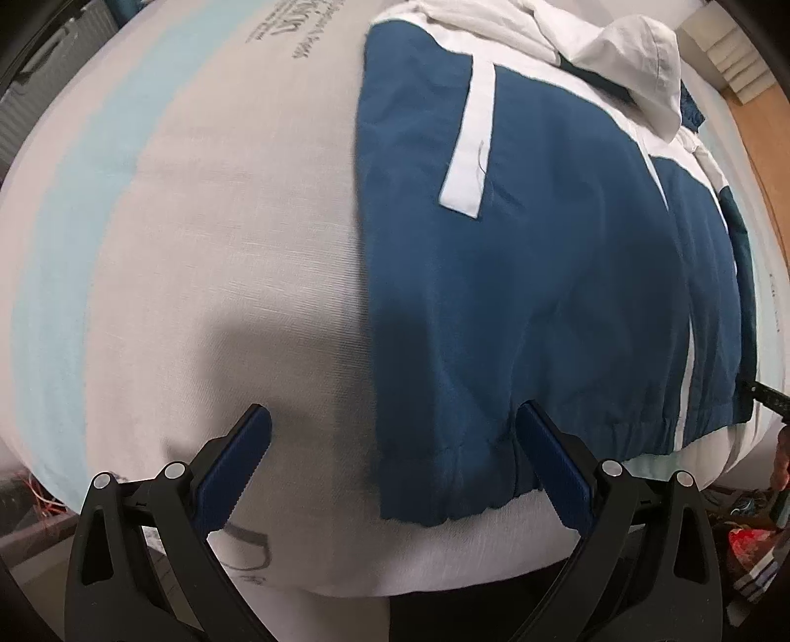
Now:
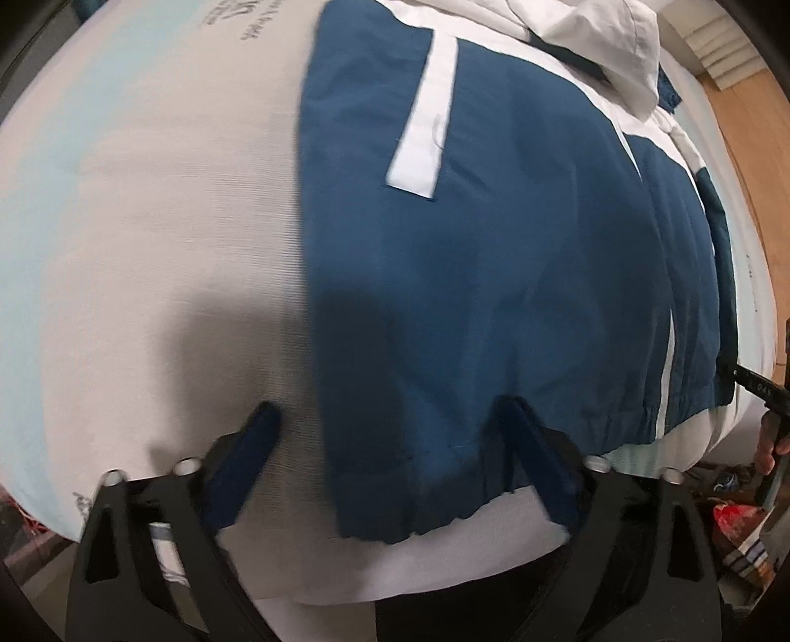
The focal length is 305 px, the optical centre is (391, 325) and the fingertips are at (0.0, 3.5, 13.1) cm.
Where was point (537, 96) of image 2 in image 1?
[568, 121]
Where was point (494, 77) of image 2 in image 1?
[530, 103]
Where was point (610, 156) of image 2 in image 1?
[635, 178]
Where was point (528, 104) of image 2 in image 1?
[560, 129]
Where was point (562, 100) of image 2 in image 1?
[592, 124]
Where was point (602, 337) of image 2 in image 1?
[625, 350]
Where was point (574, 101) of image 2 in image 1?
[603, 126]
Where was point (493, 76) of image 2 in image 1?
[528, 102]
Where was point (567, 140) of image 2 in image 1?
[596, 163]
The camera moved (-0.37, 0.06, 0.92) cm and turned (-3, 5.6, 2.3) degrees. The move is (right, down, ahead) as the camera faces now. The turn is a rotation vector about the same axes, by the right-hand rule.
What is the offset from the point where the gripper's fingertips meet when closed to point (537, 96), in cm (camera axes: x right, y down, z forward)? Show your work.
Same point in image 1: (568, 121)
Lens distortion: too large to triangulate
Depth ≈ 14.8 cm
Right of the camera ≈ 10.1 cm
Down from the camera ≈ -15.9 cm
Offset = (right, down, depth) − fingertips = (10.1, -15.9, 14.8) − (0.0, 3.5, 13.1) = (10.1, -19.4, 1.7) cm
Between the fingers? no
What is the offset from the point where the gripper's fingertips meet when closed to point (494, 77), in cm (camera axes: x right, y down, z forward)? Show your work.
Same point in image 1: (530, 103)
Lens distortion: too large to triangulate
Depth ≈ 14.2 cm
Right of the camera ≈ 6.8 cm
Down from the camera ≈ -16.3 cm
Offset = (right, down, depth) − fingertips = (6.8, -16.3, 14.2) − (0.0, 3.5, 13.1) = (6.8, -19.8, 1.1) cm
Between the fingers? no
